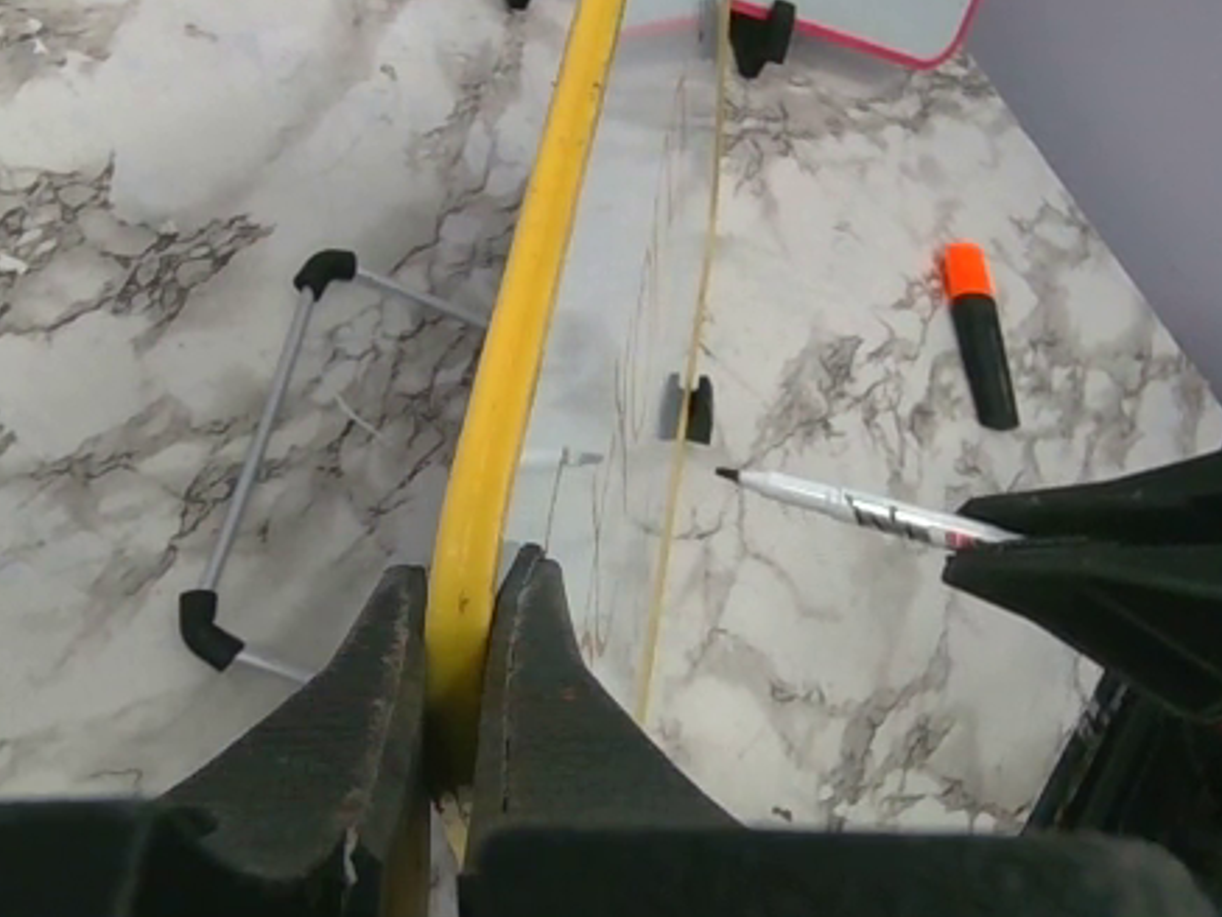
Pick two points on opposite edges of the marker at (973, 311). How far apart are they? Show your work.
Real size ≈ 10.7 cm
Endpoints: (957, 243), (1003, 430)
Size in pixels = √((1003 − 957)² + (430 − 243)²) = 193 px
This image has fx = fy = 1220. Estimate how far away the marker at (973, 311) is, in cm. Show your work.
Distance from the camera = focal length × real size ÷ size in pixels = 1220 × 10.7 ÷ 193 = 67.6 cm
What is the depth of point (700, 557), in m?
0.481
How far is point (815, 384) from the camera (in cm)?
56.3
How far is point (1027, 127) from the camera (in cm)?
82.1
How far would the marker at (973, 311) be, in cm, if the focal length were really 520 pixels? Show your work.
Distance from the camera = focal length × real size ÷ size in pixels = 520 × 10.7 ÷ 193 = 28.8 cm
